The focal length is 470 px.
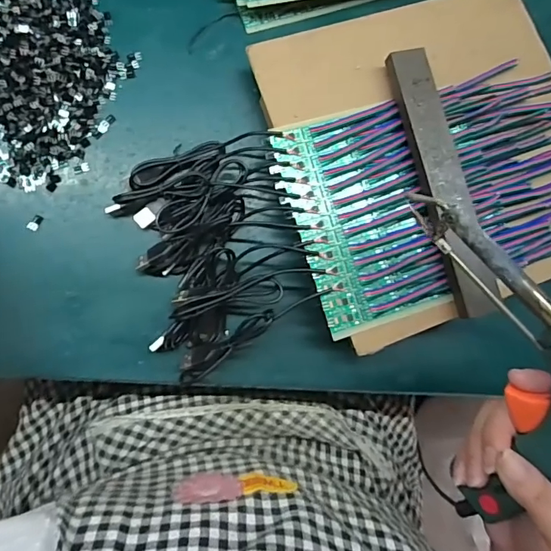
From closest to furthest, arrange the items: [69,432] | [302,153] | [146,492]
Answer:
[146,492] < [302,153] < [69,432]

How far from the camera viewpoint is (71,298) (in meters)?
0.36

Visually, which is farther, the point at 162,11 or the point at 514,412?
the point at 162,11

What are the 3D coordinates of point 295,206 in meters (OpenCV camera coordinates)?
(0.015, -0.055, 0.350)

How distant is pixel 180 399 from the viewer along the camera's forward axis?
0.41 metres

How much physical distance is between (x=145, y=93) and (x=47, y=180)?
106 millimetres

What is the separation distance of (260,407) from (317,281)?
0.426 feet

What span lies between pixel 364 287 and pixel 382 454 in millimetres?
181

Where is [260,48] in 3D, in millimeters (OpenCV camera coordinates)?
(-13, -186, 355)

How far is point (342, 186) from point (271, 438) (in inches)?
8.16

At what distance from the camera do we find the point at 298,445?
40.5cm

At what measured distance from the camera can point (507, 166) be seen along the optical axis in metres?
0.38

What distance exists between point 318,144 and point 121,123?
164 millimetres

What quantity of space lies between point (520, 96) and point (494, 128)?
1.60 inches

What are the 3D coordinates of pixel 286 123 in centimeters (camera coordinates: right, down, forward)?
(0.9, -12.3, 35.4)

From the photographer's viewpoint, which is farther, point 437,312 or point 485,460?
point 437,312

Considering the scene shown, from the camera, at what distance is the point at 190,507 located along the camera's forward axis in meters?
0.28

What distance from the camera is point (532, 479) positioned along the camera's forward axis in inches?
11.21

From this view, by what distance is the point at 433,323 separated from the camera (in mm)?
359

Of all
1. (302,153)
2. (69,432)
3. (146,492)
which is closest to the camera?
(146,492)

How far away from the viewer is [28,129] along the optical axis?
1.162 ft

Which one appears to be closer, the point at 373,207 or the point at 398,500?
the point at 373,207

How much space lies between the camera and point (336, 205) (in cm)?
35.6
